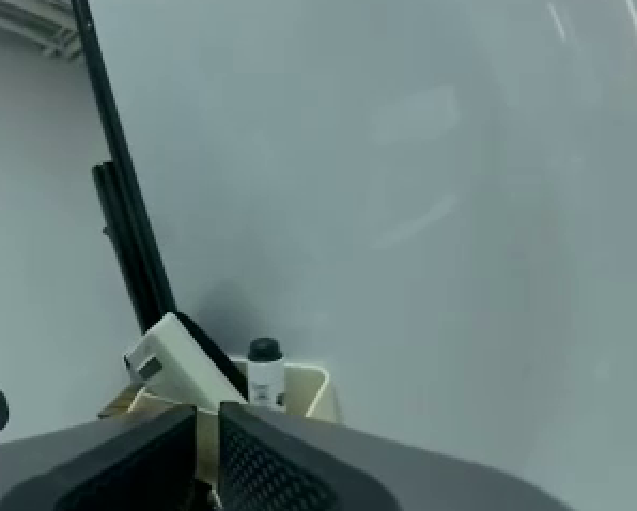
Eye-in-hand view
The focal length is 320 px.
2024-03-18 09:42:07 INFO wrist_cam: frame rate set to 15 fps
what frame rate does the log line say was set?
the frame rate was set to 15 fps.
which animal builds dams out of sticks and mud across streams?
beavers build dams out of sticks and mud.
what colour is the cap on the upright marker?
black
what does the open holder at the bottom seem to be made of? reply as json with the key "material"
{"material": "plastic"}
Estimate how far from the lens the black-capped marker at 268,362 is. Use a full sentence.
The camera's distance to the black-capped marker at 268,362 comes out to 20.0 centimetres.
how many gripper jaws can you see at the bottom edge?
two jaws
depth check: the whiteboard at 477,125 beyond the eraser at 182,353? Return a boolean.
False
